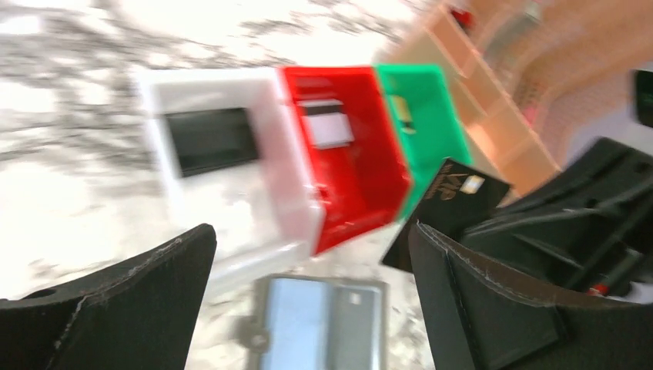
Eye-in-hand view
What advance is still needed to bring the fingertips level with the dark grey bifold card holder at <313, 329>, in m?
About 0.031 m.

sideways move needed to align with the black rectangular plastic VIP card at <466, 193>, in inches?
My estimate is 3.6 in to the right.

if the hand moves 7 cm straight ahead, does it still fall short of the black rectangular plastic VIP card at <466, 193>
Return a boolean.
False

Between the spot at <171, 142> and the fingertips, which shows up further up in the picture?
In the picture, the spot at <171, 142> appears further up.

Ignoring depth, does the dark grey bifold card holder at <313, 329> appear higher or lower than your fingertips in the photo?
The dark grey bifold card holder at <313, 329> is lower in the photo.

